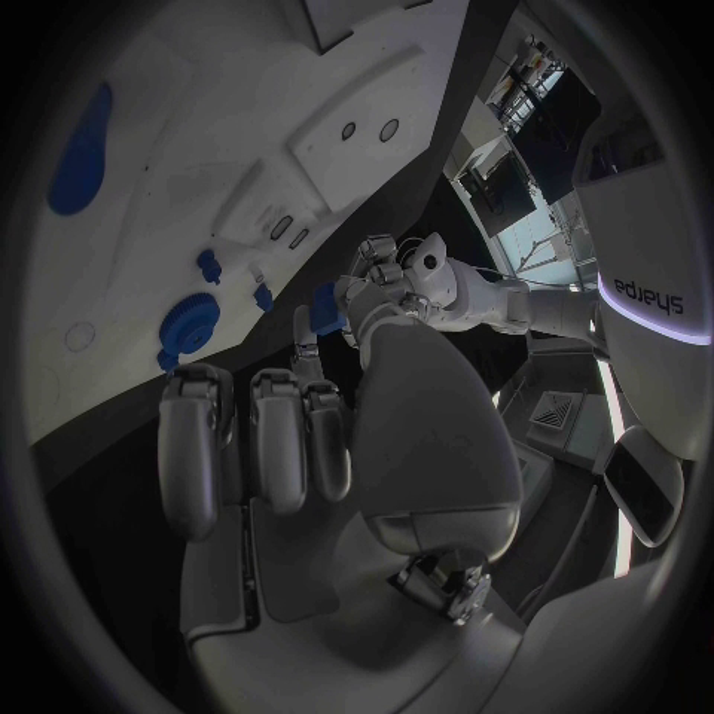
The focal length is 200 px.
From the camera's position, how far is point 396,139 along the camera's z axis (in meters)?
0.149

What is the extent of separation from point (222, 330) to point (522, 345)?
1803 millimetres

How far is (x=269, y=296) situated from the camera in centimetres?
22.7

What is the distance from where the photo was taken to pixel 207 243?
0.359ft

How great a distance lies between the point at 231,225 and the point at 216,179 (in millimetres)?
32

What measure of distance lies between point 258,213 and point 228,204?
25 mm

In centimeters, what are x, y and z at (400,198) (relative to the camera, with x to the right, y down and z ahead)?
(9.0, -23.4, 32.2)

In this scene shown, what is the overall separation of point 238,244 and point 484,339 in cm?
150.3

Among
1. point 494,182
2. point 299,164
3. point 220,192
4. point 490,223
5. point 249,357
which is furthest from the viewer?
point 490,223

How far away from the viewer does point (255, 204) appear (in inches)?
4.41

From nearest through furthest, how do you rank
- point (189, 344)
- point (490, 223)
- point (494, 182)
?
point (189, 344), point (494, 182), point (490, 223)

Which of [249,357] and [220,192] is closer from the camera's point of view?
[220,192]

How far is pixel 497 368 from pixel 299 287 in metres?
1.495

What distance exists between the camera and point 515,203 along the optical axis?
0.922 meters

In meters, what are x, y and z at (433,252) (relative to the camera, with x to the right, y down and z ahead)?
(0.117, -0.120, 0.259)

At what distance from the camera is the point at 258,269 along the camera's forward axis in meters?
0.178

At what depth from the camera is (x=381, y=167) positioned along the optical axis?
184mm

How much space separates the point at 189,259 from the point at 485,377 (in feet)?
5.221

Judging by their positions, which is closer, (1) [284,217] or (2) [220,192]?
(2) [220,192]

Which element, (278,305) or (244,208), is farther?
(278,305)

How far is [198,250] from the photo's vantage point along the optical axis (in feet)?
0.352

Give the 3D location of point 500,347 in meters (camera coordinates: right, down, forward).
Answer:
(1.091, -0.050, 1.237)

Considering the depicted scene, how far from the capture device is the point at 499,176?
0.935 meters
